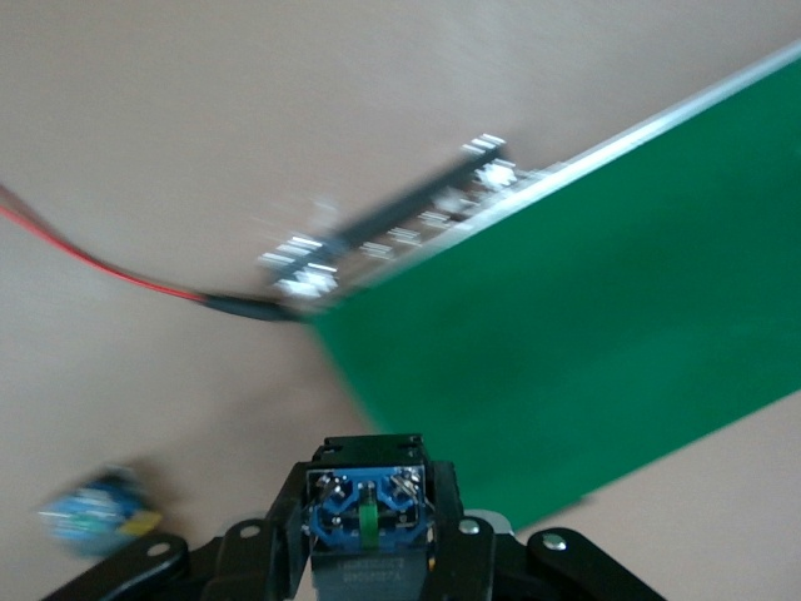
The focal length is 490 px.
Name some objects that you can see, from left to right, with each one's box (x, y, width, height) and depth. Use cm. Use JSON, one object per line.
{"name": "red and black wire", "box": [0, 183, 299, 139], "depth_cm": 25.7}
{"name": "blue electronic component", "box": [307, 466, 122, 86], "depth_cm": 13.3}
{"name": "green flat board", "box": [313, 60, 488, 466], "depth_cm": 22.2}

